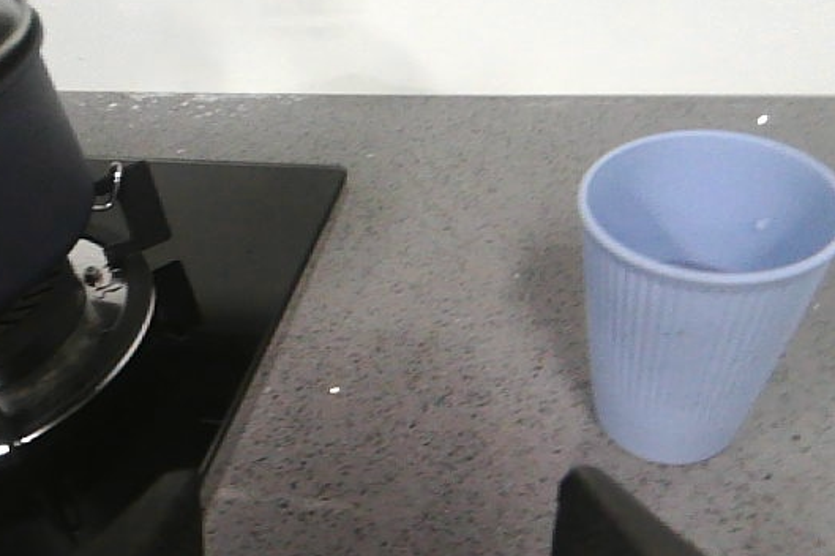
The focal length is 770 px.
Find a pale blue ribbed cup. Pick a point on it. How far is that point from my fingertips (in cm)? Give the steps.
Where the fingertips would meet: at (392, 525), depth ≈ 11.7 cm
Pale blue ribbed cup: at (717, 229), depth ≈ 28.8 cm
Forward = object depth - fingertip depth = 28.8 - 11.7 = 17.1 cm
Right of the fingertips ≈ 12.1 cm
Down from the fingertips ≈ -6.3 cm
Straight-line distance = sqrt(forward^2 + right^2 + down^2) = sqrt(17.1^2 + 12.1^2 + (-6.3)^2) = 21.9 cm
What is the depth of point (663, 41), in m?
0.491
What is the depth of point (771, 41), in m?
0.480
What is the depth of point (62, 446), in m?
0.336
